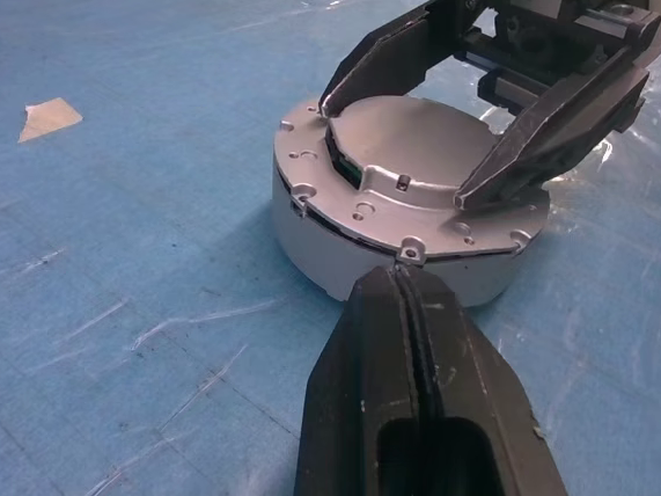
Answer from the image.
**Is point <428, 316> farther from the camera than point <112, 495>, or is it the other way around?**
Point <112, 495> sits farther back.

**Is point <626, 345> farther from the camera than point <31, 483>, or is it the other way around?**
Point <626, 345> sits farther back.

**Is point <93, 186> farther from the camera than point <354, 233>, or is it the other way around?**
Point <93, 186> sits farther back.

